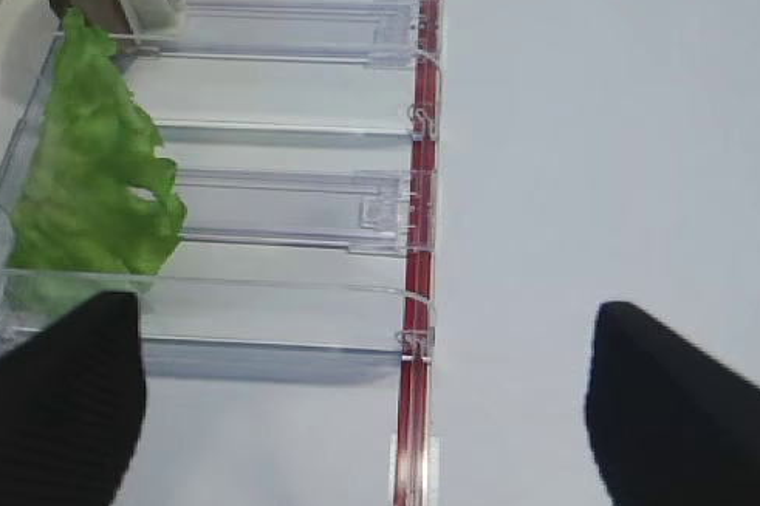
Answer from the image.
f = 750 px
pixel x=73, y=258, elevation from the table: 3.0 cm
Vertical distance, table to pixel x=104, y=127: 7.8 cm
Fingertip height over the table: 16.7 cm
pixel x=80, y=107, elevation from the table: 7.9 cm
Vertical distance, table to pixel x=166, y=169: 7.3 cm
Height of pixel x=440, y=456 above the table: 0.0 cm
